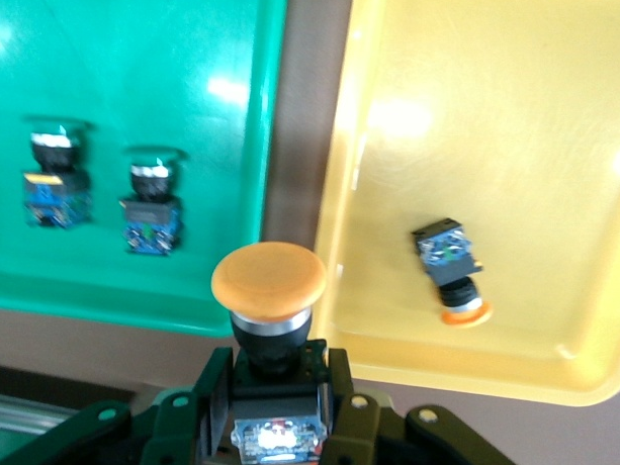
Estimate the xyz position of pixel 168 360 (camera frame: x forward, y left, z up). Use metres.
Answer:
(0.344, 0.125, -0.113)

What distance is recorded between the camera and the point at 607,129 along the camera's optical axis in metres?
0.288

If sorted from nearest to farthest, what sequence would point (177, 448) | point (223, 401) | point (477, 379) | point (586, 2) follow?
point (177, 448) < point (223, 401) < point (586, 2) < point (477, 379)

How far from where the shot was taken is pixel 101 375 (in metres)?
0.349

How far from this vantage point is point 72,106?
0.291m

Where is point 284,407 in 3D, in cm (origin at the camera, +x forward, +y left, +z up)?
(14.1, 0.9, -6.3)

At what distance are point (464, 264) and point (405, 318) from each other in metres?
0.074

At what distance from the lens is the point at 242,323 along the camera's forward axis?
0.129 metres

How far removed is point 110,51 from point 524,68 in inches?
11.76

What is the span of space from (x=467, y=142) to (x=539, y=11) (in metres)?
0.098

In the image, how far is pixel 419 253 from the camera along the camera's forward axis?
0.303 meters

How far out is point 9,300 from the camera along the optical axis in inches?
12.08

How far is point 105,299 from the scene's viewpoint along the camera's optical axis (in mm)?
318

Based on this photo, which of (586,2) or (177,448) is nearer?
(177,448)

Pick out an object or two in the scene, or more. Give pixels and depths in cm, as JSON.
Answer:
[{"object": "yellow-capped button", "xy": [270, 290], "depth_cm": 12.5}]

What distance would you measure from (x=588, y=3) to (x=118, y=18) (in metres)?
0.327

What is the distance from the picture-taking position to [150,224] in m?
0.284

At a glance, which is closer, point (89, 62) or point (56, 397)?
point (89, 62)
